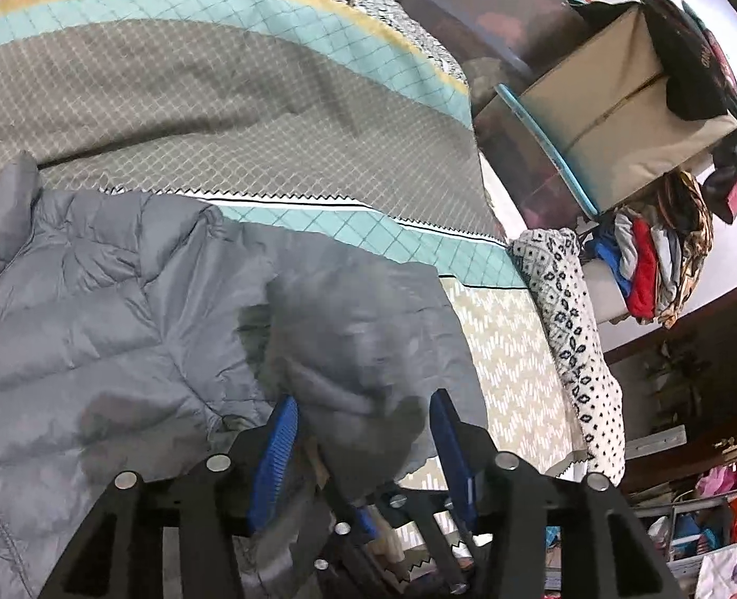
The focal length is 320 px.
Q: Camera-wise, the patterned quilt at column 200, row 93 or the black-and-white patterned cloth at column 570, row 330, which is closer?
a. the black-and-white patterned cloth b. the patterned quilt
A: b. the patterned quilt
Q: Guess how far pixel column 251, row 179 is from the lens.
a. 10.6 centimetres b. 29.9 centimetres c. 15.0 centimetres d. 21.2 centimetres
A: b. 29.9 centimetres
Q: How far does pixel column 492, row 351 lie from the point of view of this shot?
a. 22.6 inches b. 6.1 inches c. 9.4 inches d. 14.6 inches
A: d. 14.6 inches
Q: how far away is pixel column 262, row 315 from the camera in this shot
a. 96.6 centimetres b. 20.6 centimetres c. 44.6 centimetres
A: b. 20.6 centimetres
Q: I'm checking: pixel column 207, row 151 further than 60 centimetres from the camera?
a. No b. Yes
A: a. No
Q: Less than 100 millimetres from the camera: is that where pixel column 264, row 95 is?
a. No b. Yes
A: a. No
